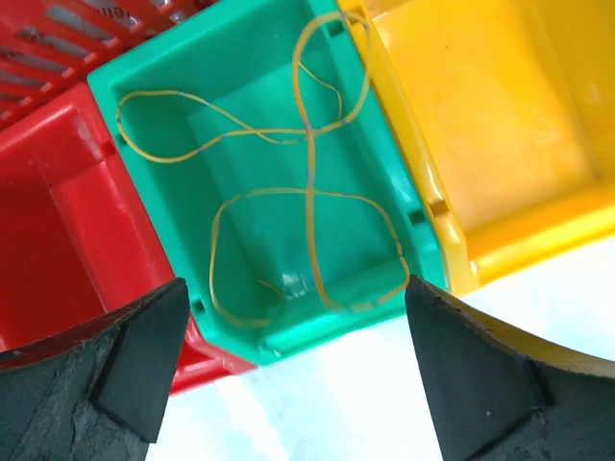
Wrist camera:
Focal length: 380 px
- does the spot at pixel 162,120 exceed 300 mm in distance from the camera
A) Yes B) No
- B
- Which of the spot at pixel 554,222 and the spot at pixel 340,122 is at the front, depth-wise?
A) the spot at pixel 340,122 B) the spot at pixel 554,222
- B
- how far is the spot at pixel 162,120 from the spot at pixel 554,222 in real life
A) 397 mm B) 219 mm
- B
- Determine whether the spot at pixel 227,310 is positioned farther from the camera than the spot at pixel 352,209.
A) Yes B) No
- B
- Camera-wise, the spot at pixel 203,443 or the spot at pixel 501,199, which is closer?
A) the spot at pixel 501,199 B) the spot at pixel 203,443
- A
